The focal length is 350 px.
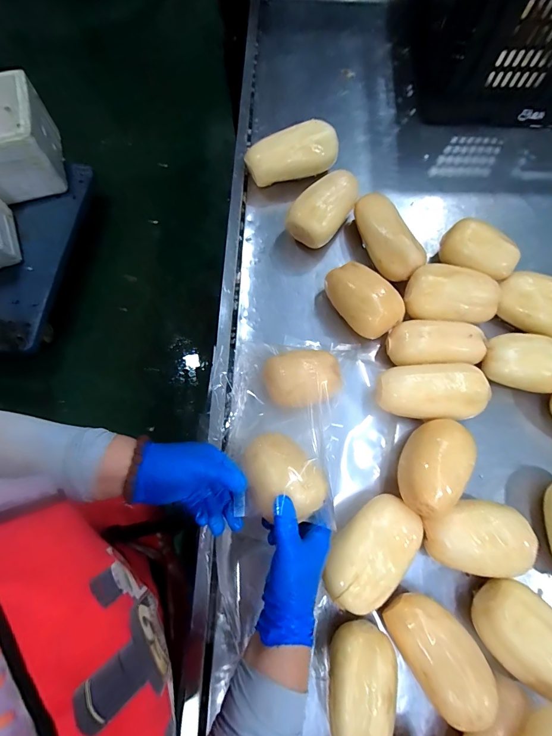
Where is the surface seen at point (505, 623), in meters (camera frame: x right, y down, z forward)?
(0.258, 0.287, 0.390)

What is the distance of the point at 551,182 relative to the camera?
0.653 m

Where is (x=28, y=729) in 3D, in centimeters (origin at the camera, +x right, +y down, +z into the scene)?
(-12.6, 18.4, 17.6)

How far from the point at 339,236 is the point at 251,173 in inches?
7.76

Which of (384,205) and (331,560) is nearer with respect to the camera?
(331,560)

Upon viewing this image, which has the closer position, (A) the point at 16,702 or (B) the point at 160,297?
(A) the point at 16,702

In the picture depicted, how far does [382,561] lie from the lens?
41.3 cm

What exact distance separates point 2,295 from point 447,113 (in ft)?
4.741

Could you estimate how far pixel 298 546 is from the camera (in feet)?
1.140

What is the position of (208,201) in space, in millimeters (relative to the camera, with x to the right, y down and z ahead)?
(-315, -777, 1618)

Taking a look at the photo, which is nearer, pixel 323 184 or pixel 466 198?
pixel 323 184

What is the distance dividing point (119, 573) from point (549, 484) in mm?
541

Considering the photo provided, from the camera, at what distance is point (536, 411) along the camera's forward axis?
540 mm

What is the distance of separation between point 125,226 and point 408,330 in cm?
140.8

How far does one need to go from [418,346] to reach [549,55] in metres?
0.569

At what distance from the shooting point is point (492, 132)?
689 millimetres

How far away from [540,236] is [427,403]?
15.96 inches

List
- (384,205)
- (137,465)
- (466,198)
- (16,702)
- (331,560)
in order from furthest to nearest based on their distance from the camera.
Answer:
(466,198) > (384,205) > (331,560) > (137,465) > (16,702)

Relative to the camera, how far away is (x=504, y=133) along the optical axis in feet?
2.253

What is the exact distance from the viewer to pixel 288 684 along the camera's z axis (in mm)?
305

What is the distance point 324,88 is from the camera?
70.9 cm

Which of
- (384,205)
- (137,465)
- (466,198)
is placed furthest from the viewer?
(466,198)

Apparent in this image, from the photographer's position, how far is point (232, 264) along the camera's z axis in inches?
22.71
